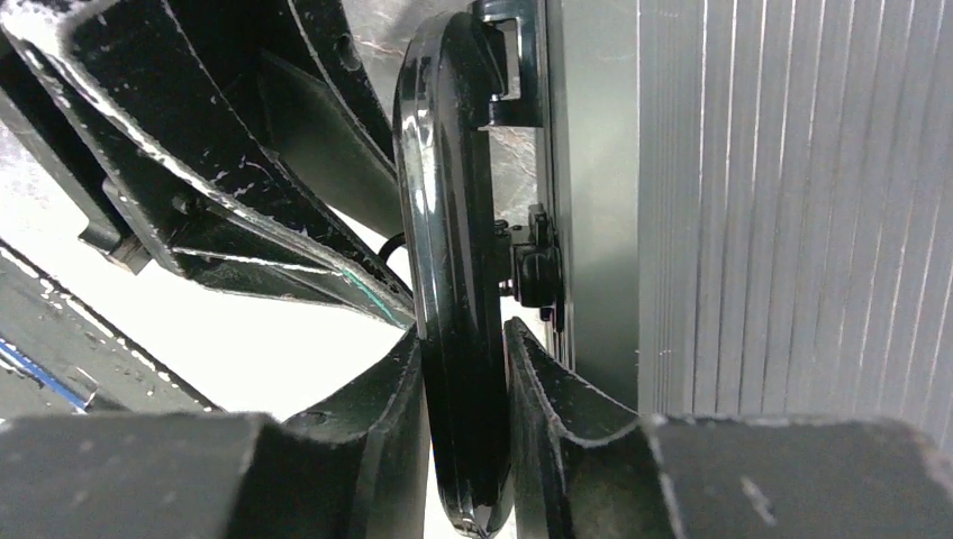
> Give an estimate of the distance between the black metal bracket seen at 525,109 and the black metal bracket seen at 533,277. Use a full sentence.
The distance of the black metal bracket seen at 525,109 from the black metal bracket seen at 533,277 is about 44 mm.
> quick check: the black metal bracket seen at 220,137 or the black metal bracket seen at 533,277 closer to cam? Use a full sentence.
Between the black metal bracket seen at 220,137 and the black metal bracket seen at 533,277, the one that comes first in depth is the black metal bracket seen at 220,137.
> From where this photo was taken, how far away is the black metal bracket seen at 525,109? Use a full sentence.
The black metal bracket seen at 525,109 sits 122 mm from the camera.
